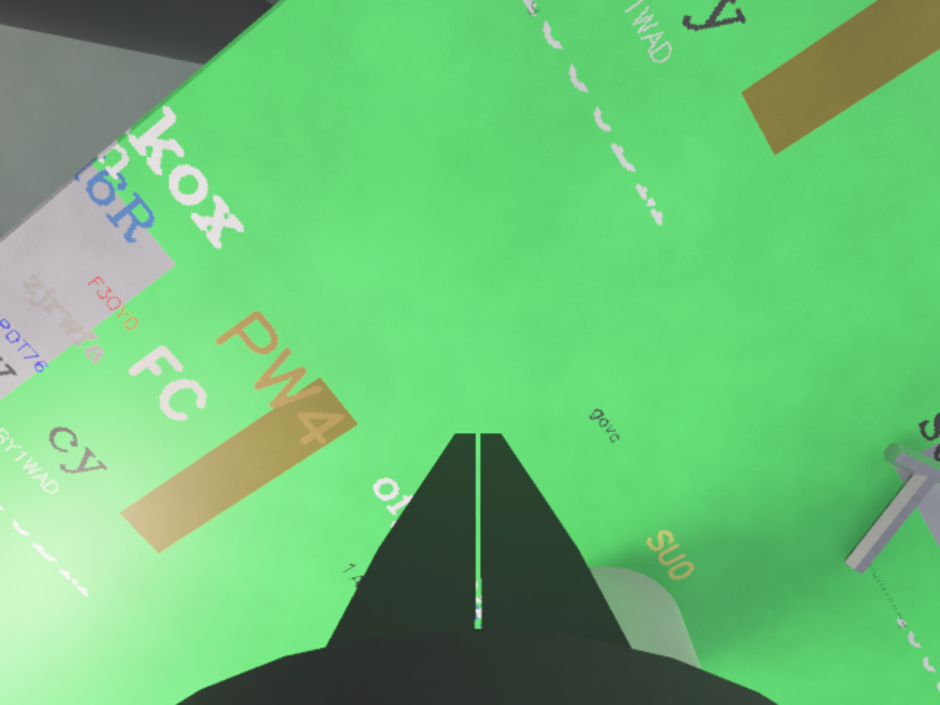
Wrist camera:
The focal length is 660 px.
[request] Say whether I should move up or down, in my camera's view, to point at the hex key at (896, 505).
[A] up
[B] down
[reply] [B]
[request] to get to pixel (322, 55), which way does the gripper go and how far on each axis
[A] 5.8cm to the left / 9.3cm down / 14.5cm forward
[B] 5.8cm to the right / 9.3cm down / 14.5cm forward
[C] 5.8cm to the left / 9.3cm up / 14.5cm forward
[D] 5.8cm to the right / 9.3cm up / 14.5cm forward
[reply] [C]
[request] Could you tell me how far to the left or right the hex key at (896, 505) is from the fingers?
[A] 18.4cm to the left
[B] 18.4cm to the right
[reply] [B]
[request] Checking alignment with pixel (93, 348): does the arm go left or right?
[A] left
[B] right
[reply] [A]
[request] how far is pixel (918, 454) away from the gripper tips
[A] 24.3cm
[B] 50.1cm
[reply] [A]
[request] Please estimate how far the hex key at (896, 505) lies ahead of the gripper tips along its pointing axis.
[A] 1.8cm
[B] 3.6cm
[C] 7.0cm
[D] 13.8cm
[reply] [D]
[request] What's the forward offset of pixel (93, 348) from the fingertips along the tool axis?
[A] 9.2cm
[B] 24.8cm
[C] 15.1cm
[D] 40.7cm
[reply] [C]
